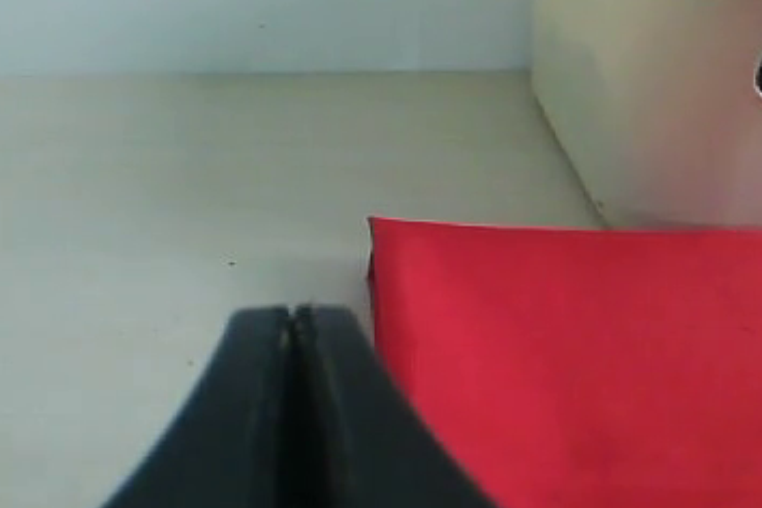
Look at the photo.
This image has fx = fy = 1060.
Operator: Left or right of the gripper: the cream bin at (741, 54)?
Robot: Right.
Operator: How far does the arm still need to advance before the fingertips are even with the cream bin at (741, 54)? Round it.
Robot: 12 in.
